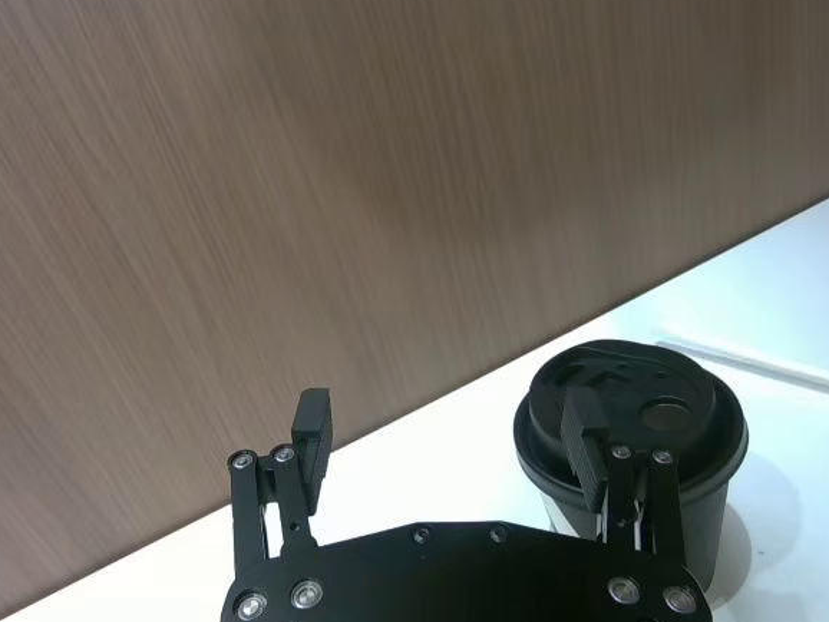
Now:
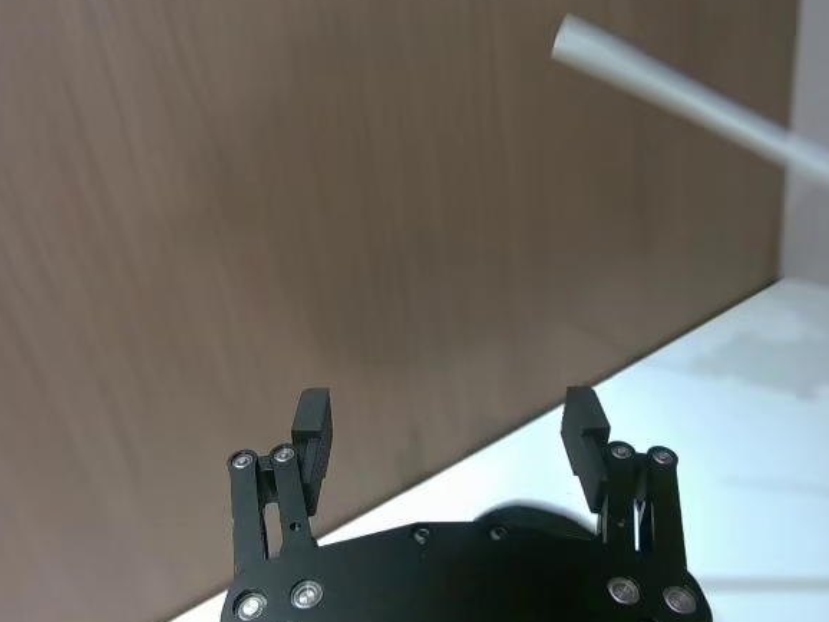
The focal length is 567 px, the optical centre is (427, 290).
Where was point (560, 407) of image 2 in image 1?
[656, 289]
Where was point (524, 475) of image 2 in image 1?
hidden
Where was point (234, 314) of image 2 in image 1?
[299, 180]
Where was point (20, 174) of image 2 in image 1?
[76, 31]
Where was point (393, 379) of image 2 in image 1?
[470, 252]
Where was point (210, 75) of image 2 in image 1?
out of view
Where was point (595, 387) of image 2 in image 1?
[697, 267]
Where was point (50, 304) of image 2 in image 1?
[121, 168]
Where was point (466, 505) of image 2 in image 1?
hidden
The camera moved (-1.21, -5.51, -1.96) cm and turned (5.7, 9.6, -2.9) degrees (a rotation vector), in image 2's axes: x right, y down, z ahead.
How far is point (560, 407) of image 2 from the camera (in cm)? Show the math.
Match in image 1: (656, 289)
Lens distortion: small
Without the rotation = (656, 289) rotated by (-5.7, -9.6, 2.9) degrees = (551, 353)
Disparity in y = 353 - 407 = -54 px
Pixels from centre = 353 - 290 = 63 px
Depth = (focal length × move down - pixels from centre × move ahead) / disparity = (567 × (-5.51) - 63 × (-1.96)) / (-54) = (-3124.17 - (-123.48)) / (-54) = -3000.69 / (-54) = 55.6 cm
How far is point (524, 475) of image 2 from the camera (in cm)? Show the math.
Match in image 1: hidden, so can't triangulate
Depth by eye ≈ 46.8 cm
